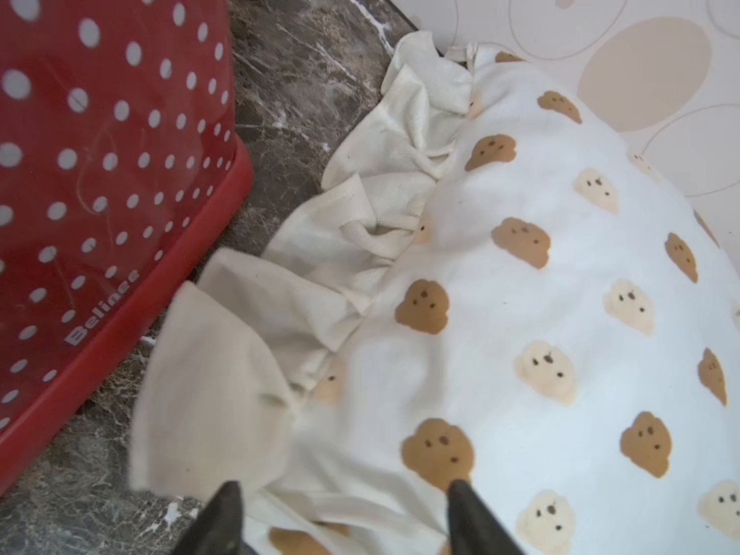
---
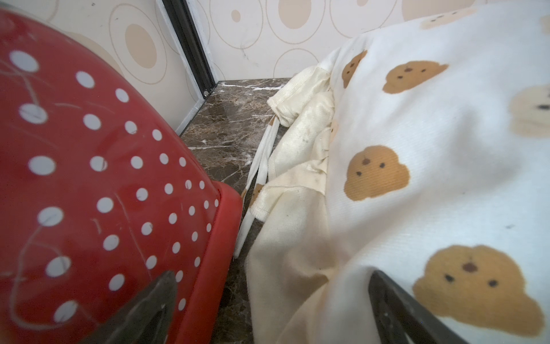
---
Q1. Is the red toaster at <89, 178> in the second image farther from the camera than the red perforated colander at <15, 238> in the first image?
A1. nope

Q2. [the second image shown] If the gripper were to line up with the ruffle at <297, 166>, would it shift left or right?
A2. right

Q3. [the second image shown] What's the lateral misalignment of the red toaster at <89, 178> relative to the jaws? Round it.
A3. 8 cm left

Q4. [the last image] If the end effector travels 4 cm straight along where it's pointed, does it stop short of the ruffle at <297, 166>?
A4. yep

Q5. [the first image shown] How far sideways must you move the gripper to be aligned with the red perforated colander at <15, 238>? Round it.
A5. 10 cm left

